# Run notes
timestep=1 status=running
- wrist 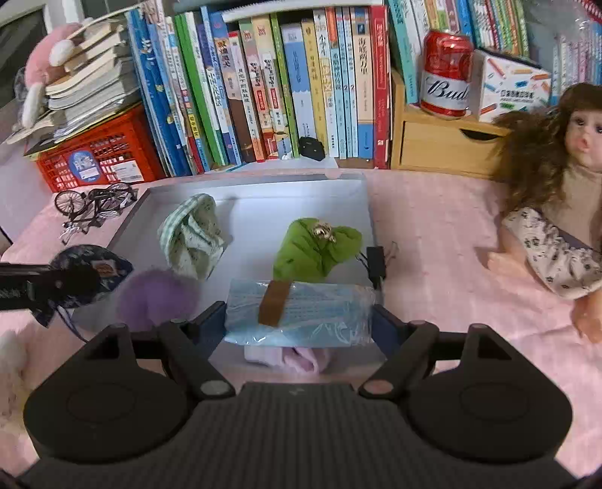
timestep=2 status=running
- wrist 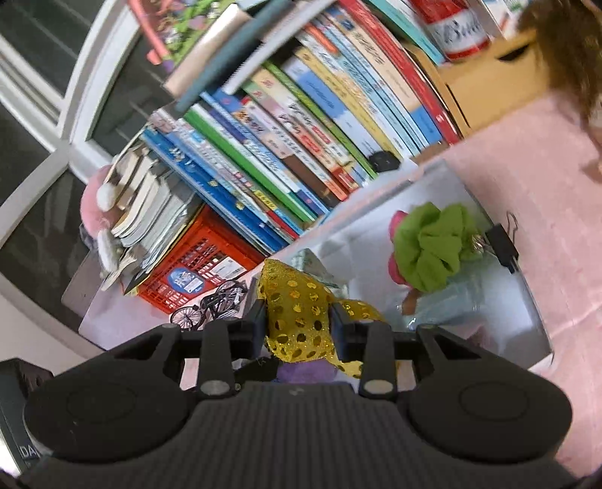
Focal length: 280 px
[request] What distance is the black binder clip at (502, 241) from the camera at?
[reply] 15.8 centimeters
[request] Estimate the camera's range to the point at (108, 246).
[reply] 45.4 centimeters
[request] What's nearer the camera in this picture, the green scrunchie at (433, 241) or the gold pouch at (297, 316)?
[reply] The gold pouch
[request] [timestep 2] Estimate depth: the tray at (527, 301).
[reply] 13.7 centimeters
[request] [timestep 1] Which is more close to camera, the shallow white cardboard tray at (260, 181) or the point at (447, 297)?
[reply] The point at (447, 297)
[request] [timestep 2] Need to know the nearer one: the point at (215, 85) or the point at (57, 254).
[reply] The point at (215, 85)
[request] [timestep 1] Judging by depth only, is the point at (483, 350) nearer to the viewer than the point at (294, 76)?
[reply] Yes
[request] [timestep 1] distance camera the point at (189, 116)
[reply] 36.9 centimeters
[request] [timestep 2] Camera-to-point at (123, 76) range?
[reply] 49.7 centimeters
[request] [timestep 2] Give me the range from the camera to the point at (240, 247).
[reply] 45.6 centimeters
